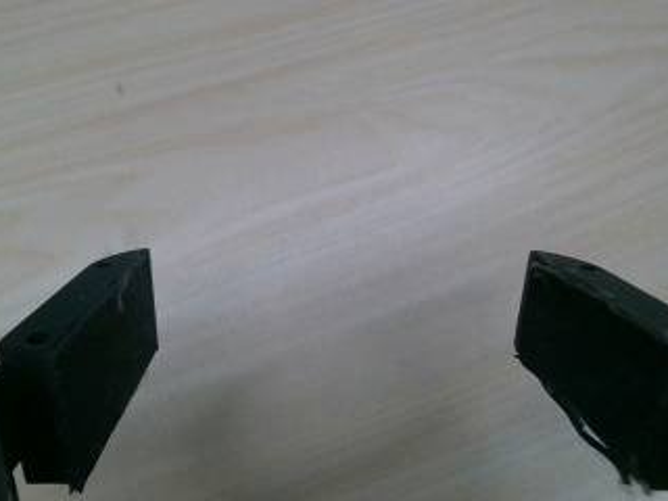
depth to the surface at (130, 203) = 0.142 m
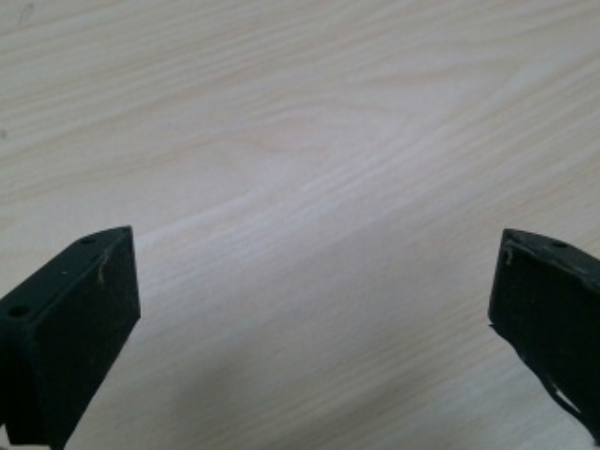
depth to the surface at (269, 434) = 0.111 m
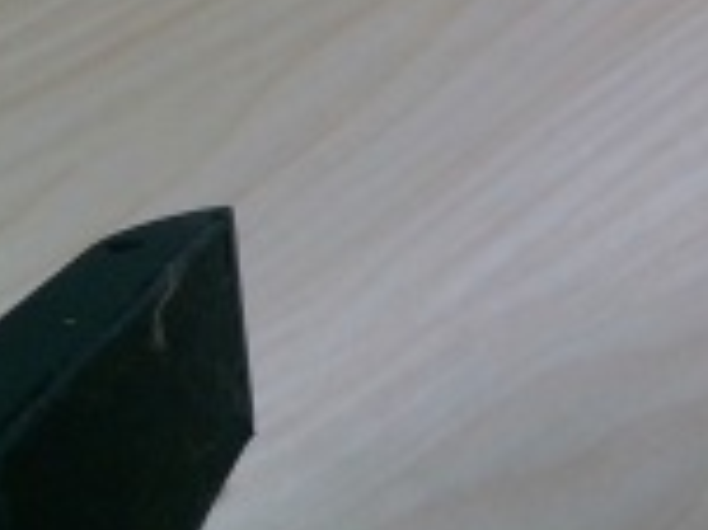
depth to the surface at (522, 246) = 0.218 m
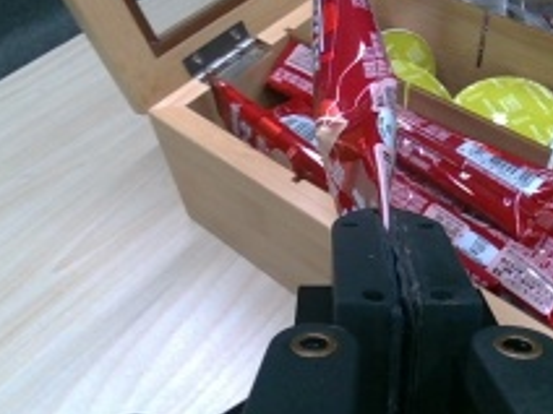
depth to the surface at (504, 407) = 0.060 m
